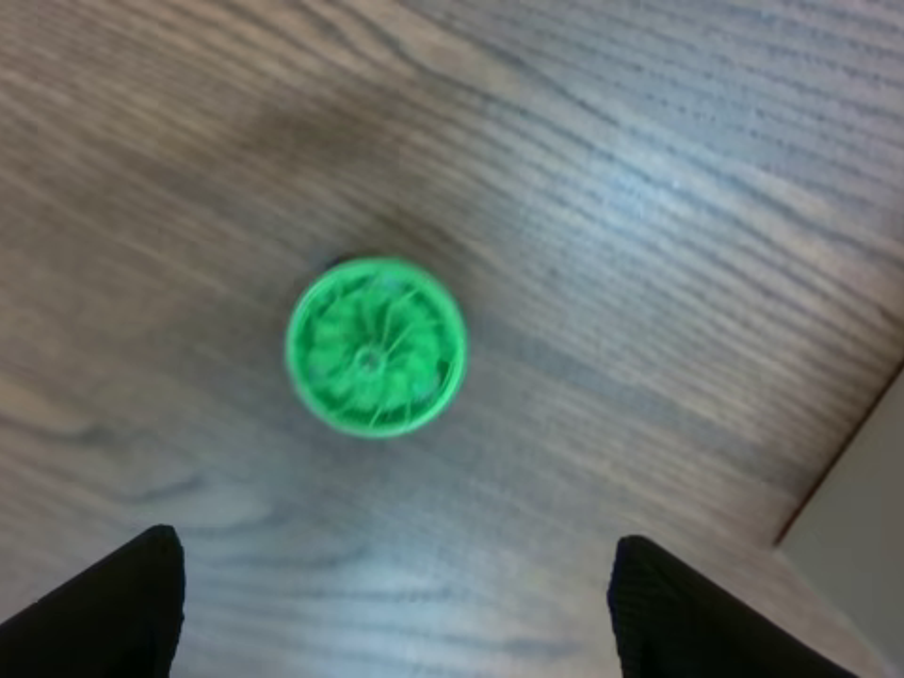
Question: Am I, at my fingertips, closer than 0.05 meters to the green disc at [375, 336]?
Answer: no

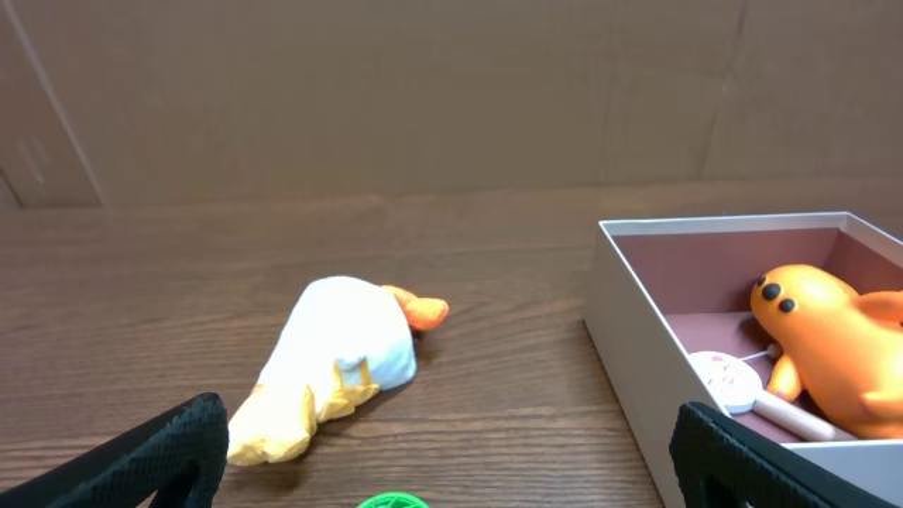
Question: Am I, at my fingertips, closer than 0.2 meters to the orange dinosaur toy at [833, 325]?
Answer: no

